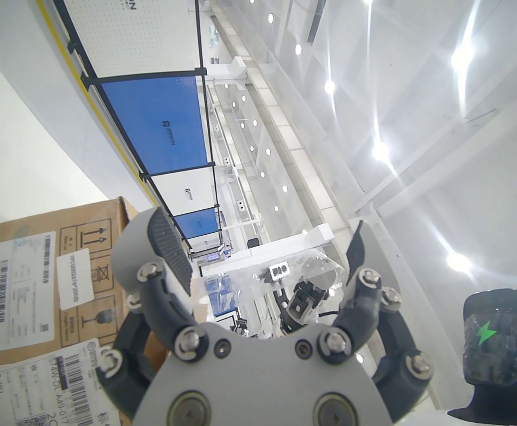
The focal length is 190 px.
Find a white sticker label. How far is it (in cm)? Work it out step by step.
Location: (74, 270)
Edge pixels: (57, 281), (91, 277)
Size in pixels = √((91 - 57)² + (281 - 277)²) = 34 px
Real size ≈ 3.1 cm
Distance from the camera = focal length · real size / size in pixels = 190 · 3.1 / 34 = 17.3 cm
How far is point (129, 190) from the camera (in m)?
2.388
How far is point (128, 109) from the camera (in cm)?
204.8
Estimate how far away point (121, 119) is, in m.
2.103
